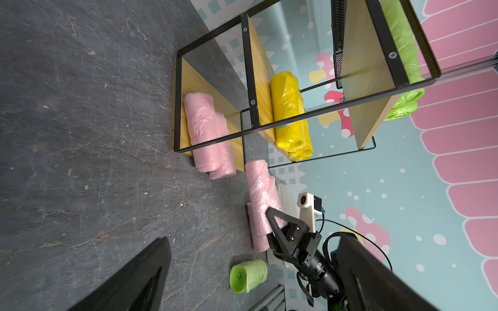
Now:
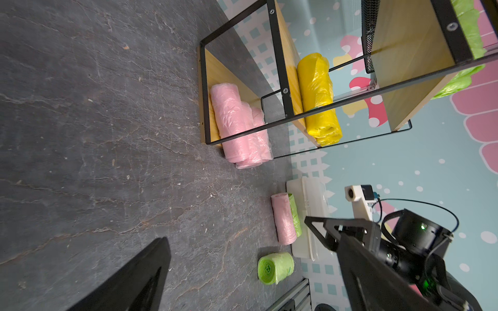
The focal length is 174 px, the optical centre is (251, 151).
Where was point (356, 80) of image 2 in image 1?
[330, 93]
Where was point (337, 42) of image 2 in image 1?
[312, 57]
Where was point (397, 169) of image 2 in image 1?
[365, 177]
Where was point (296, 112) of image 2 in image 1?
[262, 123]
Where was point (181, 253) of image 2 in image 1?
hidden
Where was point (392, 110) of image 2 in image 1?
[356, 125]
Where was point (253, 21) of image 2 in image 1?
[232, 32]
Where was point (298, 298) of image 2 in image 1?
[272, 306]
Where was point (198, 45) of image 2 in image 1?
[174, 54]
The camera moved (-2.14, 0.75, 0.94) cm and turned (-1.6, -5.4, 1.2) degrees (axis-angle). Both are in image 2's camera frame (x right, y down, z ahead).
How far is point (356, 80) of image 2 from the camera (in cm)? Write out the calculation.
In image 1: (330, 93)
Lens distortion: small
With the camera's turn undone = (330, 93) rotated by (1.6, 5.4, -1.2) degrees = (350, 83)
Parallax in x = 350 − 356 = -6 px, too small to triangulate
Depth by eye ≈ 79.3 cm
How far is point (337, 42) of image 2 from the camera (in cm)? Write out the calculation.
In image 1: (312, 57)
Lens distortion: small, but non-square pixels can throw off triangulation
Depth by eye ≈ 63.1 cm
